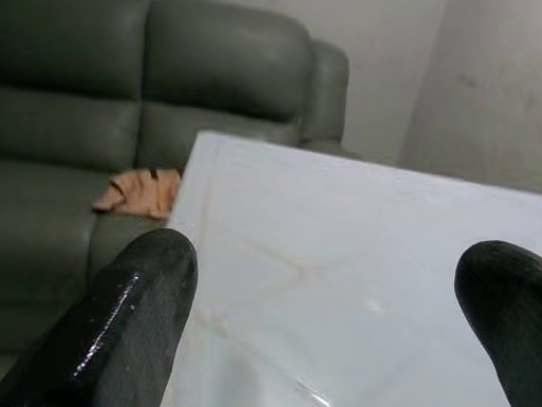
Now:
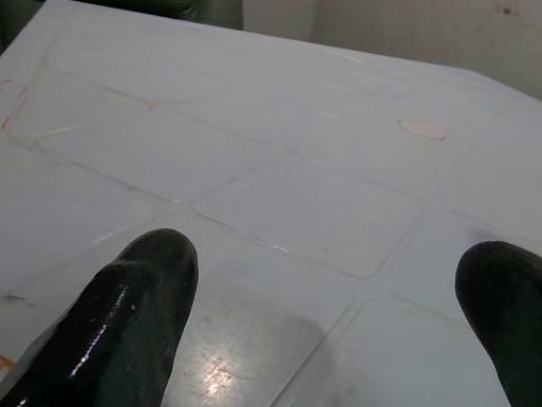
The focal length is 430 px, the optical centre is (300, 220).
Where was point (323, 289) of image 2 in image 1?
out of view
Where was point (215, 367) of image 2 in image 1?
out of view
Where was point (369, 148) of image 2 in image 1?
hidden
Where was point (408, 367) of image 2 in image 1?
out of view
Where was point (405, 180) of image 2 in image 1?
out of view
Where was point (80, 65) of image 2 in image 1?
[238, 219]
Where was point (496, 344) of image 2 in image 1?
on the gripper
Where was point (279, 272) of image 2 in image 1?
out of view
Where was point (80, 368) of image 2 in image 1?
on the gripper
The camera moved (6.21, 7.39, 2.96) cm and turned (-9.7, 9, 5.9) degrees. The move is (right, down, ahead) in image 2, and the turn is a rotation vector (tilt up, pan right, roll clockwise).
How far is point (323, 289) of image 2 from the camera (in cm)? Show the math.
Same point in image 1: out of view, so can't triangulate
Depth by eye ≈ 18.5 cm
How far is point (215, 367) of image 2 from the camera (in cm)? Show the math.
Same point in image 1: out of view, so can't triangulate
Depth by eye ≈ 13.9 cm
